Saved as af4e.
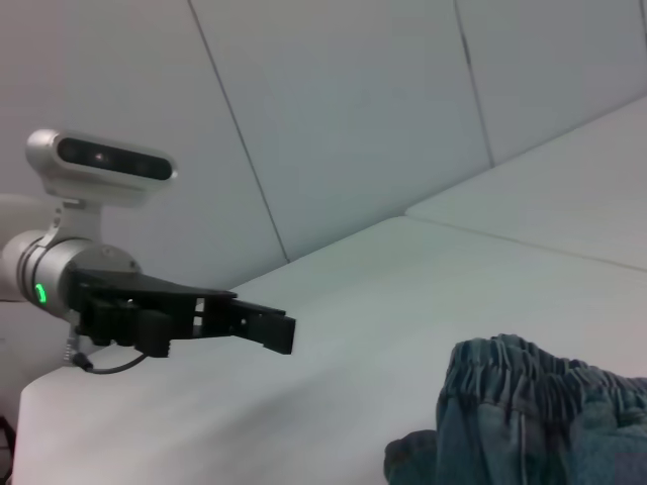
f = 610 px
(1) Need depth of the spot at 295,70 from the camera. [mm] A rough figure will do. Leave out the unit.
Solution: 884
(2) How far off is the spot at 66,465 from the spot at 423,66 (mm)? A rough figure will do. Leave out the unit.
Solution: 729
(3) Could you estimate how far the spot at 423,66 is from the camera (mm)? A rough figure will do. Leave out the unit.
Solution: 958
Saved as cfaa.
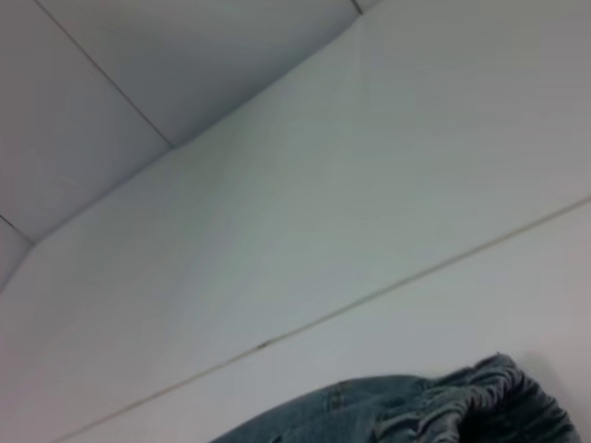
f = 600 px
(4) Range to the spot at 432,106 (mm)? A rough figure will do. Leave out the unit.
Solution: 541
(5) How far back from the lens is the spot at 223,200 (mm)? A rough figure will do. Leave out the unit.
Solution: 707
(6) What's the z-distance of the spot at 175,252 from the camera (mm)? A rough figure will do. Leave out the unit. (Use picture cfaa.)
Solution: 691
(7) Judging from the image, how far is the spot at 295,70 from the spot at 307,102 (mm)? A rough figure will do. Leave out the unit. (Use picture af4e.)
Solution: 49
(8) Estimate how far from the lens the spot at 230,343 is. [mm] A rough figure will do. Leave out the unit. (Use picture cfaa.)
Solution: 471
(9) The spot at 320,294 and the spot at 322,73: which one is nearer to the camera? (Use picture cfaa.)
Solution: spot at 320,294
